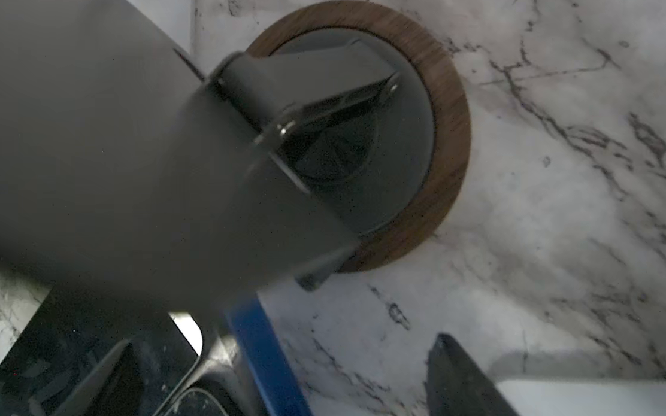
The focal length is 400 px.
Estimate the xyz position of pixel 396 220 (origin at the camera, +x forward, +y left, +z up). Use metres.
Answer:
(0.142, -0.020, -0.003)

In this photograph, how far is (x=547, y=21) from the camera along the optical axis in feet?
0.447

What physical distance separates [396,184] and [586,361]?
0.073 metres

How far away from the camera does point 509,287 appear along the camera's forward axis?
14.5 centimetres

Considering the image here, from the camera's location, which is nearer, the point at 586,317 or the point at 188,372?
the point at 586,317

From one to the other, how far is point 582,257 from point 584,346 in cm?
2.5

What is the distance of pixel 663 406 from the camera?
0.133 meters

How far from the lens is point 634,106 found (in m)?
0.134

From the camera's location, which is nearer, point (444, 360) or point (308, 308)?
point (444, 360)

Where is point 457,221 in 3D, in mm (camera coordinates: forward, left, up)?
(147, -40, -3)

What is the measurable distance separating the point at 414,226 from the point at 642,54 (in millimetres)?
84

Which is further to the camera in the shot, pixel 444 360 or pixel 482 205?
pixel 482 205

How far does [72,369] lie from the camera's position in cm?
17.5

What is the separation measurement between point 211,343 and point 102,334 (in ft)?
0.166

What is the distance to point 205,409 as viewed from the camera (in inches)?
6.36

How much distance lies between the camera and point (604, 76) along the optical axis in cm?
13.5

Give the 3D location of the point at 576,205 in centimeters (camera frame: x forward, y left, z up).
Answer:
(14.0, -7.3, 0.3)

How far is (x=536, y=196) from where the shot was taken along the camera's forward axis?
0.465 feet

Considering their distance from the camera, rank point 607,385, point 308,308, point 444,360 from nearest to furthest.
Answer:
point 444,360 → point 607,385 → point 308,308

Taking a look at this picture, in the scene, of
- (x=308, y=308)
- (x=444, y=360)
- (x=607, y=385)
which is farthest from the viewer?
(x=308, y=308)

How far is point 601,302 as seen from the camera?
0.462 feet

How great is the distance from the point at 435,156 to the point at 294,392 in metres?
0.083
